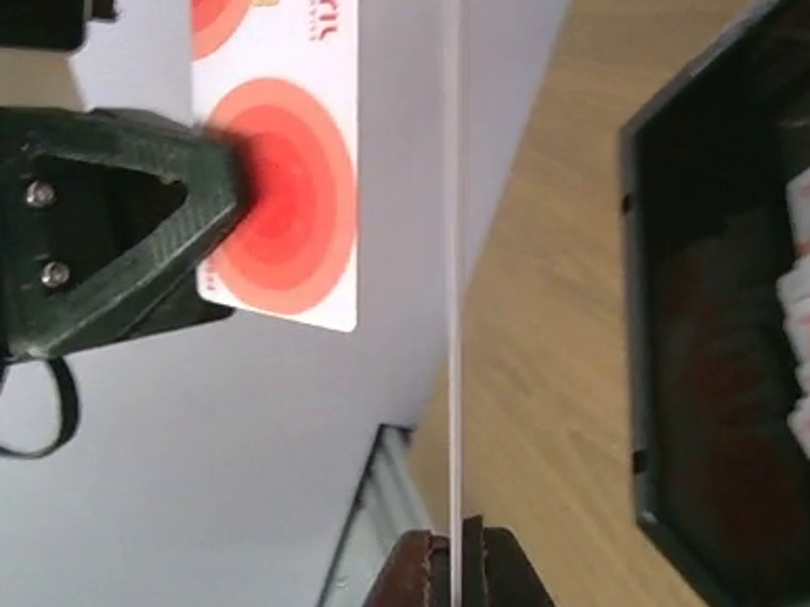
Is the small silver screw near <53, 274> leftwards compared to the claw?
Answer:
Yes.
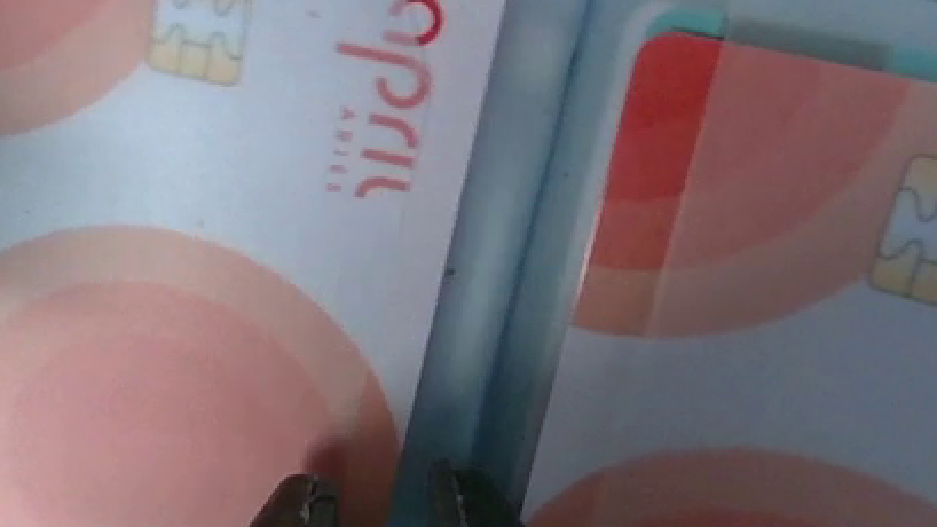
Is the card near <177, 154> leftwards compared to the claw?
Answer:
Yes.
